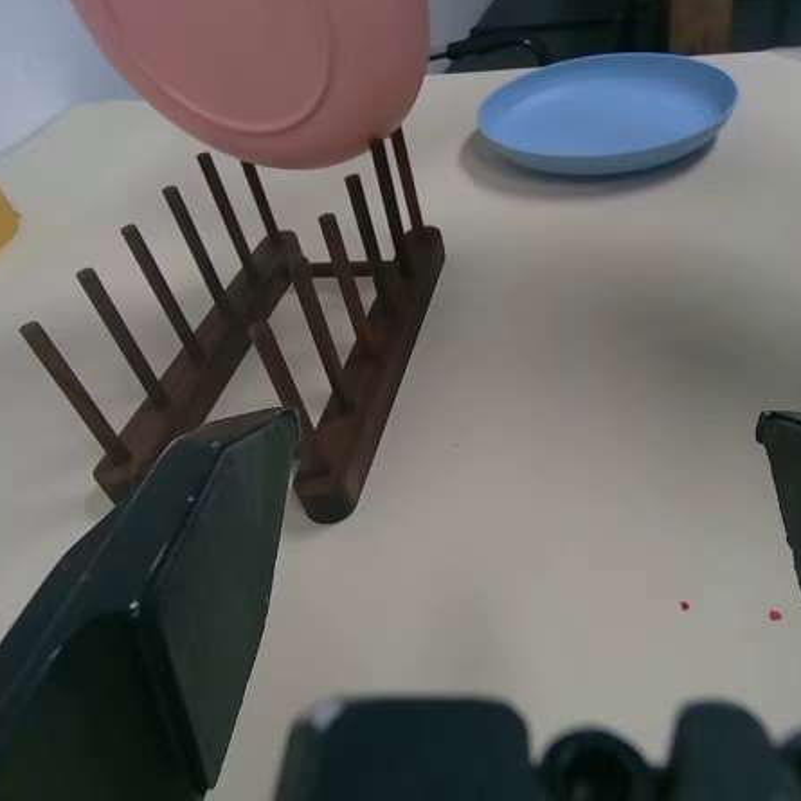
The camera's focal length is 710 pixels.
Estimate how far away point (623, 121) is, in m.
0.51
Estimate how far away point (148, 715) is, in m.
0.06
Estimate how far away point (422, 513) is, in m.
0.28
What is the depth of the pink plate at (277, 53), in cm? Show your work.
Real size ≈ 13.4 cm
Endpoints: (105, 53), (427, 53)
Apparent size = 427 − 105 = 322 px
Depth = focal length × real size ÷ apparent size = 710 × 13.4 ÷ 322 = 29.5 cm
